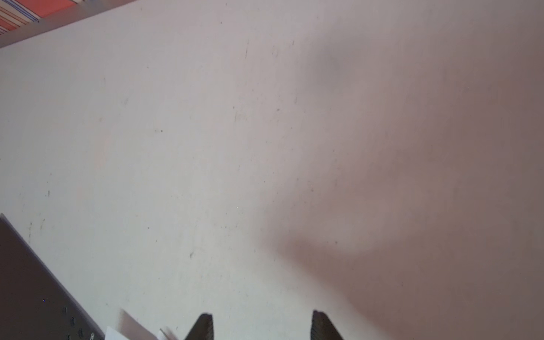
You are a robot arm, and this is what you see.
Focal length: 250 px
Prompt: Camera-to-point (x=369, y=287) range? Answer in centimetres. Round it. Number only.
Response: 10

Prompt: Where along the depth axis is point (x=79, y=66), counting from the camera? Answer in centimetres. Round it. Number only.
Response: 24

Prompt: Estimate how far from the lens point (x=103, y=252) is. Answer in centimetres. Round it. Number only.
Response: 18

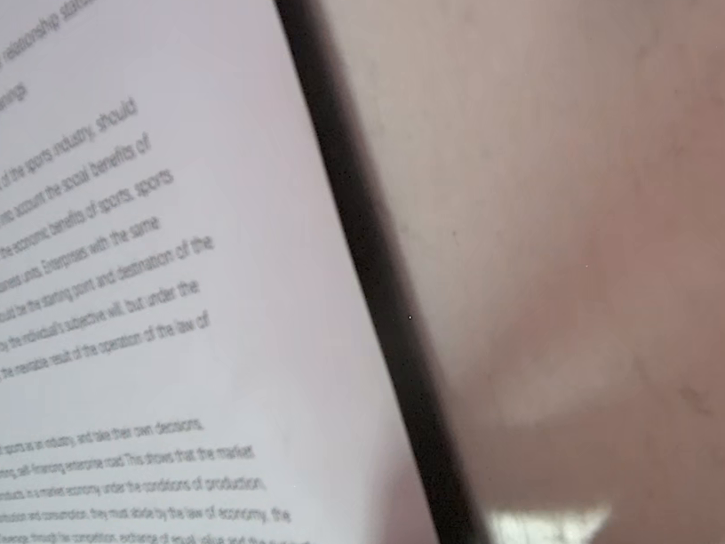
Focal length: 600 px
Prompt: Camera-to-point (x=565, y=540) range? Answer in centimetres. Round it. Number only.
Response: 9

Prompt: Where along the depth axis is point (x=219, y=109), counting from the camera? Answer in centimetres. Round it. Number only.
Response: 11

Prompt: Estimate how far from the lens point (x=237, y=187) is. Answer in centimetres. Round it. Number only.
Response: 11

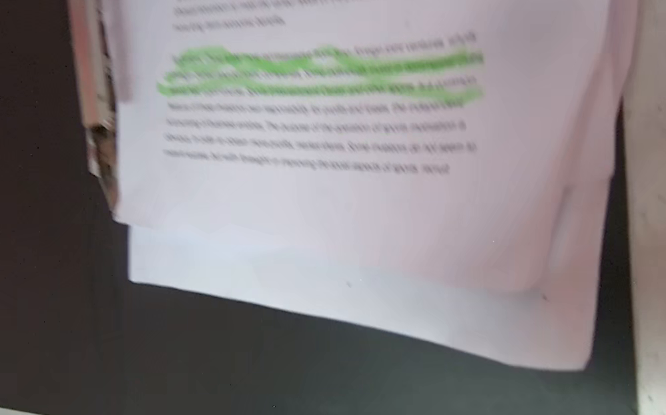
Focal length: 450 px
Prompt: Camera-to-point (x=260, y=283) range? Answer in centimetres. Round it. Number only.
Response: 20

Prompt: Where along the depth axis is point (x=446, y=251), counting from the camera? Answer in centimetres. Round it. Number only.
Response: 15

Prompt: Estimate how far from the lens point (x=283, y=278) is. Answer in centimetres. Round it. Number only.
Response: 19

